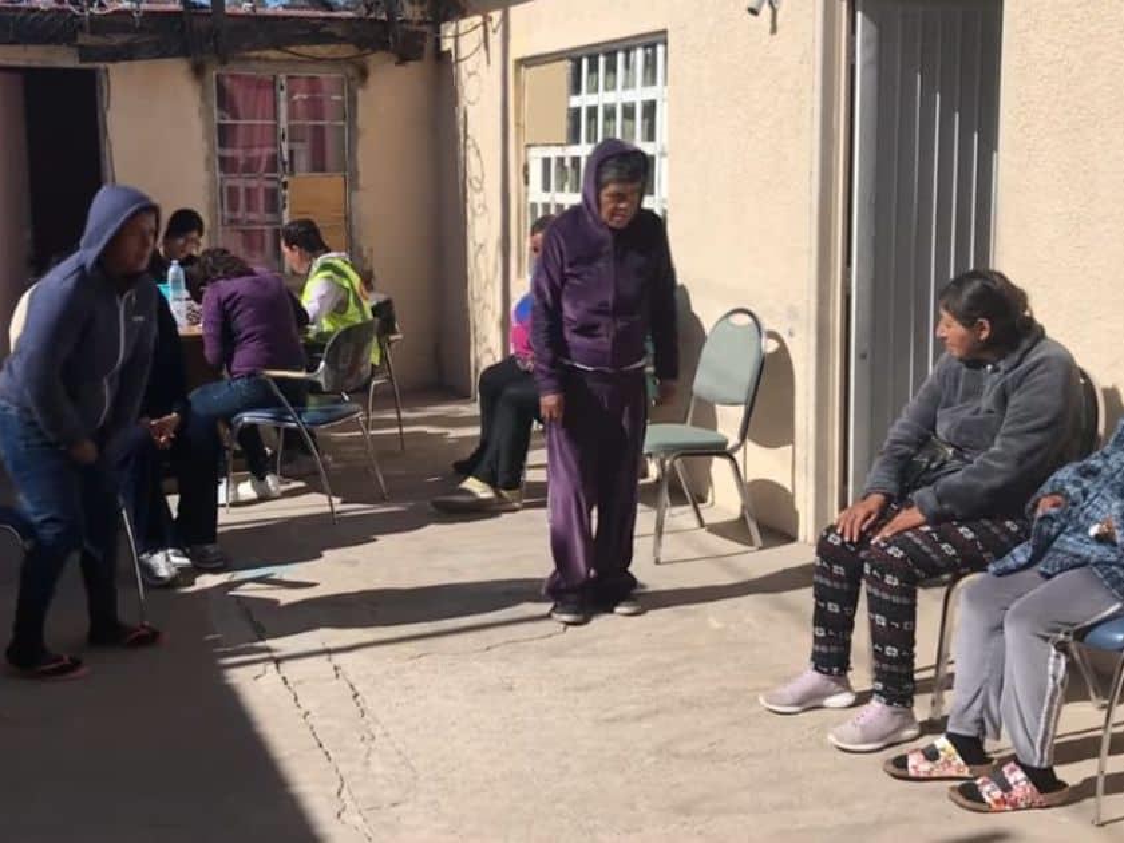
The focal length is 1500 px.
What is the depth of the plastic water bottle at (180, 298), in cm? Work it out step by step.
Edges: (171, 261), (187, 327)
Physical size ≈ 34.9 cm
Apparent size = √((187 − 171)² + (327 − 261)²) = 68 px
Distance from the camera = focal length × physical size / apparent size = 1500 × 34.9 / 68 = 769.9 cm
